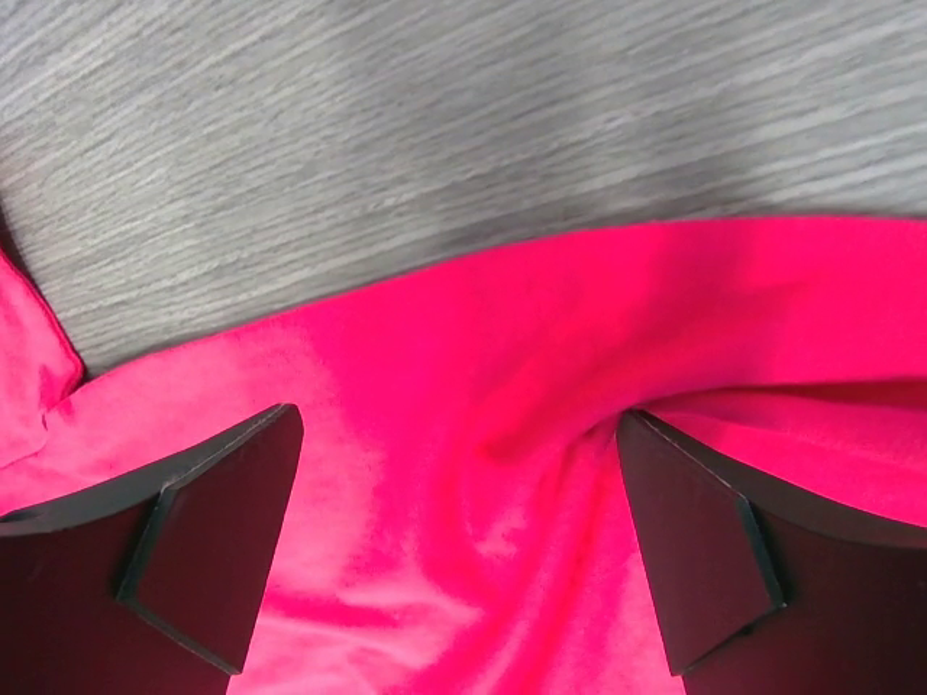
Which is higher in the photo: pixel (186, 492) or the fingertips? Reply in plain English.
The fingertips are higher in the photo.

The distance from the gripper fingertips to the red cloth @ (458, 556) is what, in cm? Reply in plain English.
6.7 centimeters, roughly.

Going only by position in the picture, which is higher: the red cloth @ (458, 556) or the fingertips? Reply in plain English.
The fingertips are higher in the picture.

